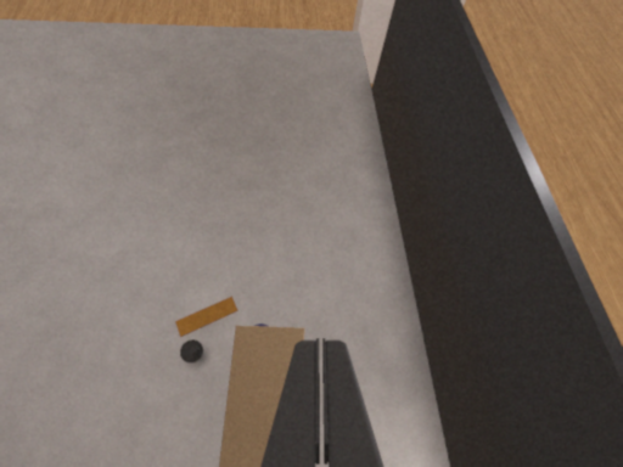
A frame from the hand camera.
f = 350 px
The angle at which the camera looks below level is 61°.
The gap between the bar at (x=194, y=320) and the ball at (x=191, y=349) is 2 cm.
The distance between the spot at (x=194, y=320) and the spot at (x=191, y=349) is 7 cm.
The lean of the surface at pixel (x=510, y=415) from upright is 0°.
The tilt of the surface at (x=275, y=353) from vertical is 90°.
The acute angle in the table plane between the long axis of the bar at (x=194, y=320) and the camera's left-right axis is 27°.
